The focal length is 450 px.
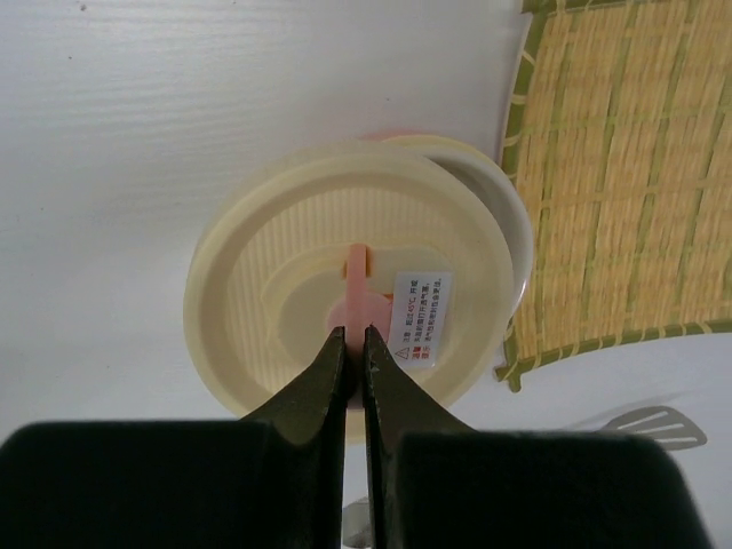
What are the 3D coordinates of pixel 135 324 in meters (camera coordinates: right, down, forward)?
(-0.128, 0.026, 0.248)

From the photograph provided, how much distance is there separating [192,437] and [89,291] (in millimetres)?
243

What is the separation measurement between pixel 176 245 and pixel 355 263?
133 millimetres

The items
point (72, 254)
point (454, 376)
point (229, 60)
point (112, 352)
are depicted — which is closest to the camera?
point (454, 376)

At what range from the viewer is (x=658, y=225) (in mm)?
272

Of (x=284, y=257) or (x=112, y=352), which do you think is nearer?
(x=284, y=257)

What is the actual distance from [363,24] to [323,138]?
0.180ft

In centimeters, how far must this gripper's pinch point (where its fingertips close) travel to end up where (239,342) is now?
4.0

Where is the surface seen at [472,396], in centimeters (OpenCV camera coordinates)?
(7.4, 8.2, 31.1)

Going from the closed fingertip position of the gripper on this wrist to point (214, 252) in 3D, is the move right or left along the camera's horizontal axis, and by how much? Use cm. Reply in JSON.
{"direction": "left", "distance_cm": 4.2}

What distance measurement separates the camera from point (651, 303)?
29.5 cm

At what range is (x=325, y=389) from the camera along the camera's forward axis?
94 millimetres

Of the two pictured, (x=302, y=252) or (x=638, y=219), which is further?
(x=638, y=219)

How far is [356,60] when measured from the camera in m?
0.212

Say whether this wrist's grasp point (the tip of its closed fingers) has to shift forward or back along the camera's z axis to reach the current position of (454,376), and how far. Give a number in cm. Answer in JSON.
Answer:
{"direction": "forward", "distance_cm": 2.0}

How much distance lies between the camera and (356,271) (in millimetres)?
143

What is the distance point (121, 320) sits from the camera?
0.809 feet

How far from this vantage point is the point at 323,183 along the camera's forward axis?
0.132 meters

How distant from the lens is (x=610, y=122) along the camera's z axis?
23.8cm

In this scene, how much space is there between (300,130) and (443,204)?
4.33 inches

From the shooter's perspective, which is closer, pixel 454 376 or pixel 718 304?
pixel 454 376

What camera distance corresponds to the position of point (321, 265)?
0.475 ft

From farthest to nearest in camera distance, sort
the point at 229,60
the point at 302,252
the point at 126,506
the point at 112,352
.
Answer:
the point at 112,352
the point at 229,60
the point at 302,252
the point at 126,506

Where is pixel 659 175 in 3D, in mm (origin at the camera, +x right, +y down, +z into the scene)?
(171, -60, 258)

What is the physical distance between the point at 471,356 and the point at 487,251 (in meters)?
0.041

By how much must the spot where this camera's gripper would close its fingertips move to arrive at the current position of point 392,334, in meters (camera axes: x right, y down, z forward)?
(0.013, -0.001, 0.008)

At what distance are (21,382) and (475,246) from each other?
0.865ft
